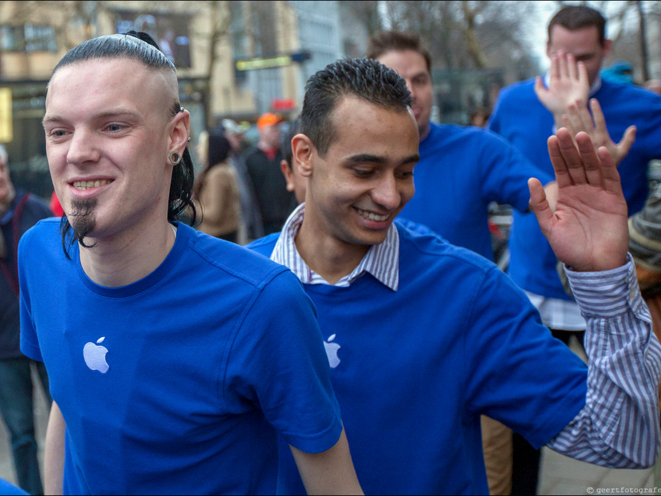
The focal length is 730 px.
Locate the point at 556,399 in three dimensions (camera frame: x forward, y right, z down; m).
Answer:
(1.74, 0.53, 0.36)

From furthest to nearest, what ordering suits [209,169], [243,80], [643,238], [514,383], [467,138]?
[243,80] > [209,169] > [467,138] > [643,238] > [514,383]

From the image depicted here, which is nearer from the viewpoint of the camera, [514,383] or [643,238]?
[514,383]

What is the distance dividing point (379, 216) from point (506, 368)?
0.50m

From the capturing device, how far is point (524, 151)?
3882 mm

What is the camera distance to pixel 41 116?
10.6 metres

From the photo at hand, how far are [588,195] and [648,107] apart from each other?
2.30 meters

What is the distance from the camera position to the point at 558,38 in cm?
373

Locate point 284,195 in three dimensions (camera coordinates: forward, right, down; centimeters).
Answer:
(826, -52, -59)

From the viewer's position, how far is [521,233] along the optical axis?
3.91m

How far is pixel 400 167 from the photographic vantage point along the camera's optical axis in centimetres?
195

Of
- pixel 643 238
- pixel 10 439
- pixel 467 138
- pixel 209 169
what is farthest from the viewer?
pixel 209 169

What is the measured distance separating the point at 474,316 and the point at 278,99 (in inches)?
1997

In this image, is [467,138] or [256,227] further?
[256,227]

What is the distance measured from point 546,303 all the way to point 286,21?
1525 centimetres

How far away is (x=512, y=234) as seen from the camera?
4.08 m

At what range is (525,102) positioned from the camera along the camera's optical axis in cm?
391

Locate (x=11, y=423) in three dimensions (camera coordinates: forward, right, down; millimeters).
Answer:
(4302, -1880, 1033)

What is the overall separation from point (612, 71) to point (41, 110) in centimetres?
827

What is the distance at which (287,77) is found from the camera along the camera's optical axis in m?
55.1

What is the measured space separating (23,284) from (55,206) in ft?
14.9

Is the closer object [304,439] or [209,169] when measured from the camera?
[304,439]

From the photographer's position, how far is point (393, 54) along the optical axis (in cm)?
358
